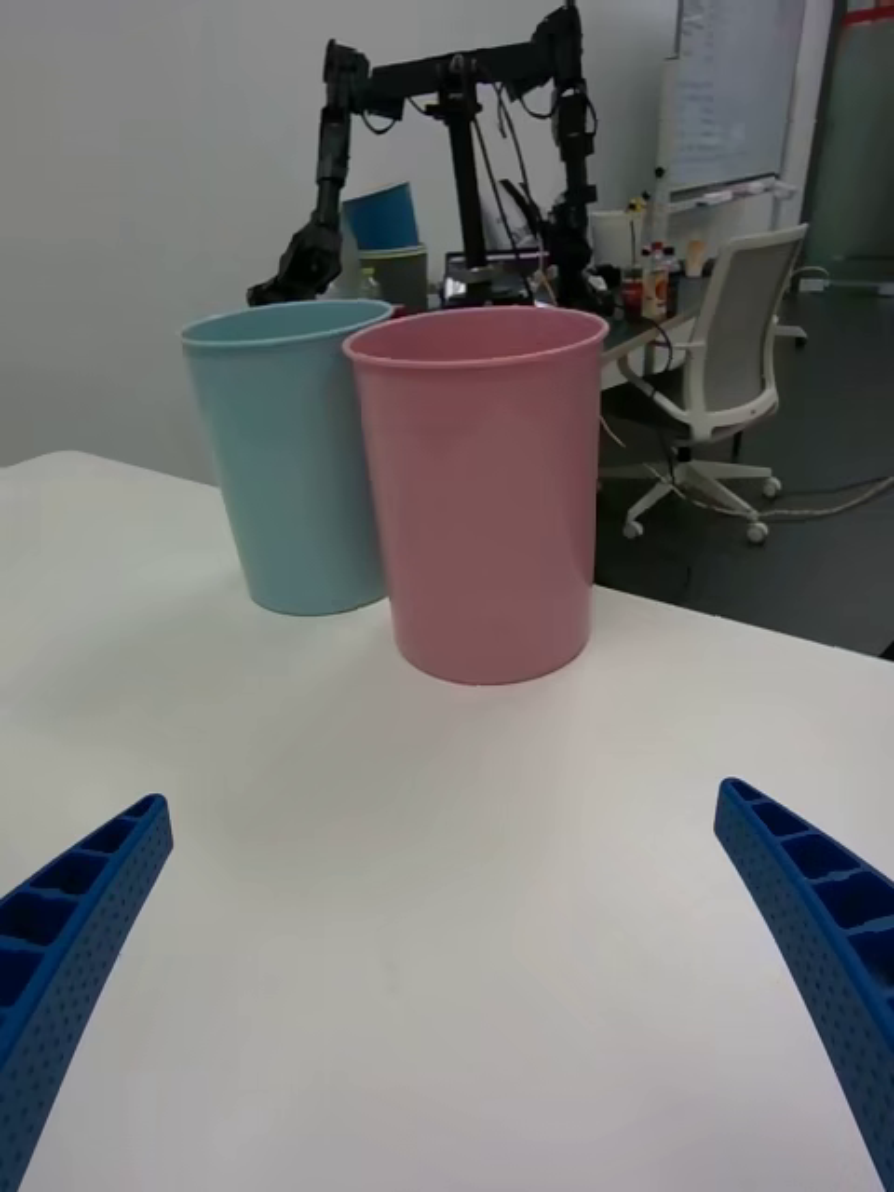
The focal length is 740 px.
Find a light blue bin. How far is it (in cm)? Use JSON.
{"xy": [280, 412], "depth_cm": 51.6}
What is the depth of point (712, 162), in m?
3.420
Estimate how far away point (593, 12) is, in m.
2.820
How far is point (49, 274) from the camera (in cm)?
147.8
